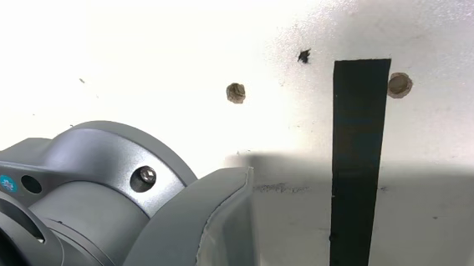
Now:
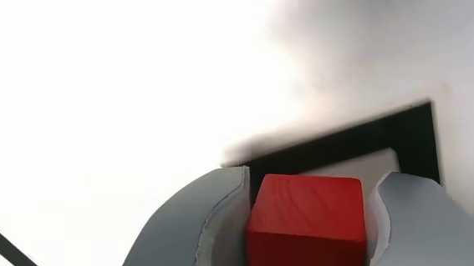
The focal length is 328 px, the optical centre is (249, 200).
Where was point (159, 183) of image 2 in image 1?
out of view
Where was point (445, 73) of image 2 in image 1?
out of view
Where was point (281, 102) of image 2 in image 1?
out of view
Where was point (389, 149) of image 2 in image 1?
out of view
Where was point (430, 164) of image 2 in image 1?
out of view
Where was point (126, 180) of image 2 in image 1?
out of view
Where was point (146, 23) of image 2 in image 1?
out of view
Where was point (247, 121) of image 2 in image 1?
out of view
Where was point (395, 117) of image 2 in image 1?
out of view
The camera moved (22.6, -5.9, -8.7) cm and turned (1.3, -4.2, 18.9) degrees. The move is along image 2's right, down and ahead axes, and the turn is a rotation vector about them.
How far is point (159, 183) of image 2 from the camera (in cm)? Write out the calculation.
In image 1: out of view, so can't triangulate
Estimated depth ≈ 17.6 cm
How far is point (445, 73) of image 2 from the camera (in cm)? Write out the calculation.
In image 1: out of view, so can't triangulate
Estimated depth ≈ 12.5 cm
